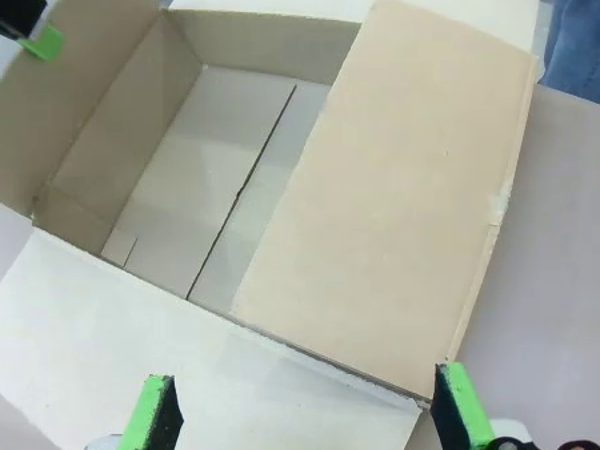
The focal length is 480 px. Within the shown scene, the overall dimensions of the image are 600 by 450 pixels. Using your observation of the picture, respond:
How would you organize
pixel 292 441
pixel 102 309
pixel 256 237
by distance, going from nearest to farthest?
pixel 292 441, pixel 102 309, pixel 256 237

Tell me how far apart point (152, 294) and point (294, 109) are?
23.7 centimetres

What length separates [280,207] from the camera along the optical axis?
0.27 metres

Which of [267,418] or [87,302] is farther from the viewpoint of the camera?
[87,302]

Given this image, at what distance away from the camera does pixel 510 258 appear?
35.8 centimetres

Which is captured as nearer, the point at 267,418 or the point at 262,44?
the point at 267,418

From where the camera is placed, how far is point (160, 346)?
298 millimetres

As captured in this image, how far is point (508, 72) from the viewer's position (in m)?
0.29

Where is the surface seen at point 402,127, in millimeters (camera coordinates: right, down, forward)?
(62, -60, 285)

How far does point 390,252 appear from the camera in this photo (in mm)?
263

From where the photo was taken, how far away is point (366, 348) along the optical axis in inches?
9.79

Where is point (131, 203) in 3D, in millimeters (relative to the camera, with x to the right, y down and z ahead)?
(-174, -24, 479)

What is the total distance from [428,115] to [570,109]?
20.2cm

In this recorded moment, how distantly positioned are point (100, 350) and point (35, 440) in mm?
223

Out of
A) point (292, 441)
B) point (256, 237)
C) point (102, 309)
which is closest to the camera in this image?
point (292, 441)

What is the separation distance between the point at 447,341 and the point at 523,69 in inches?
7.51

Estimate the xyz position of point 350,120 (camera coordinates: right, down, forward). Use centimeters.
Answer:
(3.0, -6.3, 28.7)

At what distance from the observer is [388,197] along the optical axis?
0.27 metres

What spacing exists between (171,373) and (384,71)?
0.23m

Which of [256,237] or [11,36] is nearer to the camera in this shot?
[11,36]

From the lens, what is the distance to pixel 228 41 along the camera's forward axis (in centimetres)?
45.9

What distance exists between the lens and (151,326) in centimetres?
30.7

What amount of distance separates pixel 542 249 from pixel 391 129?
0.17 meters
